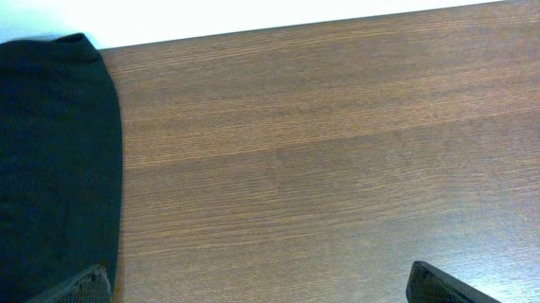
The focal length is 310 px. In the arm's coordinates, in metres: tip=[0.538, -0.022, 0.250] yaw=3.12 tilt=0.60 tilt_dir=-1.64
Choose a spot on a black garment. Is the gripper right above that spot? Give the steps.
Black garment: at (40, 127)
Going straight down, the gripper lands at: (251, 232)
Offset right in the image ≈ -0.242 m
Offset up in the image ≈ 0.115 m
Image right, in the arm's axes = (cos(yaw), sin(yaw)) = (cos(3.12), sin(3.12)) = (-1.000, 0.022)
Image up, in the arm's axes = (-sin(yaw), cos(yaw)) = (-0.022, -1.000)
Move = offset right * image right + offset up * image up = -0.242 * (-1.000, 0.022) + 0.115 * (-0.022, -1.000) = (0.239, -0.120) m
Goal = tip + move = (0.538, -0.022) + (0.239, -0.120) = (0.777, -0.142) m
Distance to move = sqrt(0.239^2 + (-0.120)^2) = 0.267 m
Lined up (within 0.02 m)? 0.267 >= 0.02, so no
